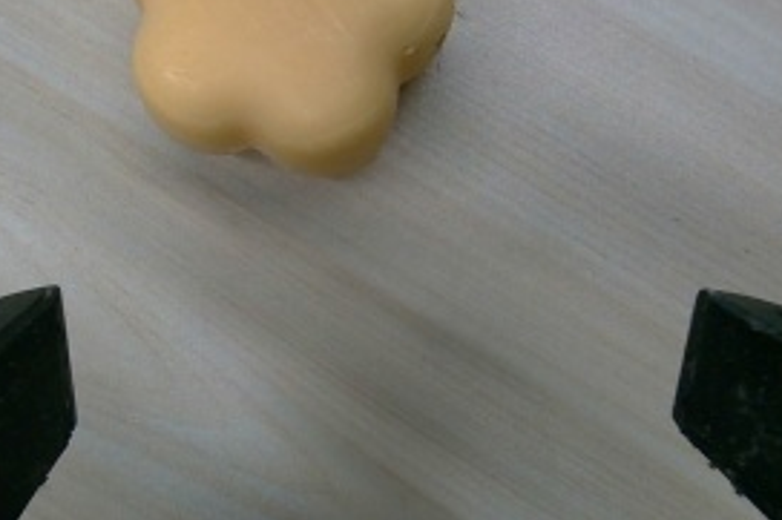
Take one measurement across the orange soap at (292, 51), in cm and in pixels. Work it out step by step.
Actual span ≈ 5.6 cm
Opposite edges: (133, 51), (435, 51)
Span in the image = 435 - 133 = 302 px
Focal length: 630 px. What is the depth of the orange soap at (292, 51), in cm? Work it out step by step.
Distance = focal length · actual span / span in the image = 630 · 5.6 / 302 = 11.7 cm
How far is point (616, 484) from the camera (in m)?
0.14
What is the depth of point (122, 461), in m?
0.15
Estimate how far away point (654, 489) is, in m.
0.14
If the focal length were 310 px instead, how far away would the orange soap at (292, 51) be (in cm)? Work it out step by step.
Distance = focal length · actual span / span in the image = 310 · 5.6 / 302 = 5.7 cm
